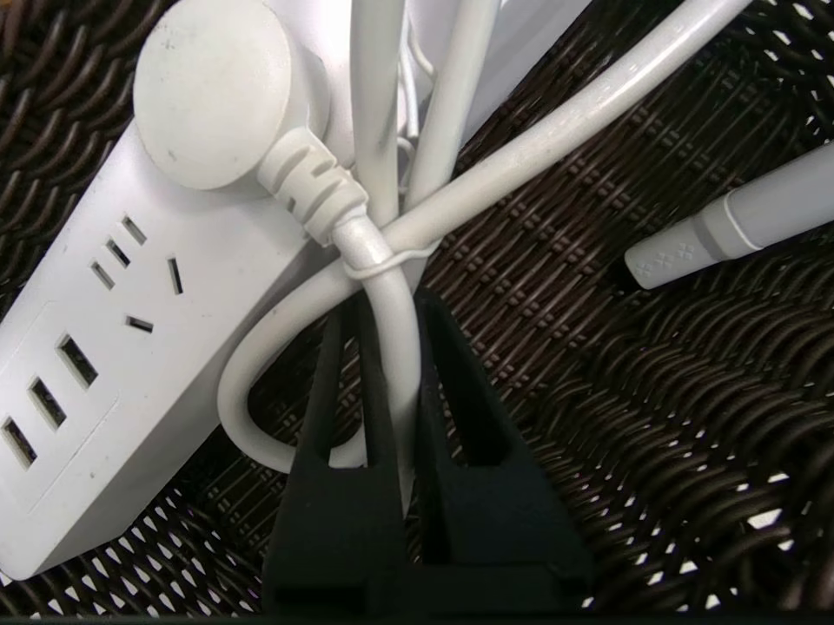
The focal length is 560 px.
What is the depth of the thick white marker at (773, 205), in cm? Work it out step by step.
Real size: about 1.5 cm
Edges: (759, 177), (789, 237)
Apparent size = sqrt((789 - 759)^2 + (237 - 177)^2) = 67 px
Distance from the camera = focal length * real size / apparent size = 560 * 1.5 / 67 = 12.5 cm
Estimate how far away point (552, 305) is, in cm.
17.9
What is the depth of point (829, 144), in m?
0.118
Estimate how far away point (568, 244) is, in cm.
17.8
